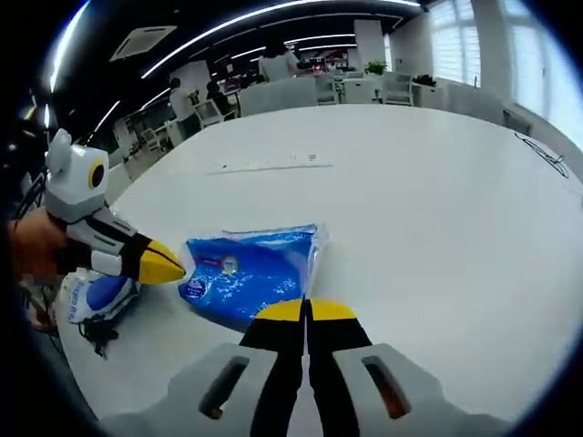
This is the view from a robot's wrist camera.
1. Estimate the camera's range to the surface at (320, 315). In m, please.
0.087 metres.
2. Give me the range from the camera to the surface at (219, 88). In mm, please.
2423 millimetres.
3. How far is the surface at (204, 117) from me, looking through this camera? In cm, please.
244.5 centimetres.
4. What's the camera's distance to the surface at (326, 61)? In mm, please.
3793 millimetres.
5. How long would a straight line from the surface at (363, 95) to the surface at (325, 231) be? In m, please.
3.049 metres.
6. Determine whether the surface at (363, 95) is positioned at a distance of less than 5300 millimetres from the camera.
Yes.
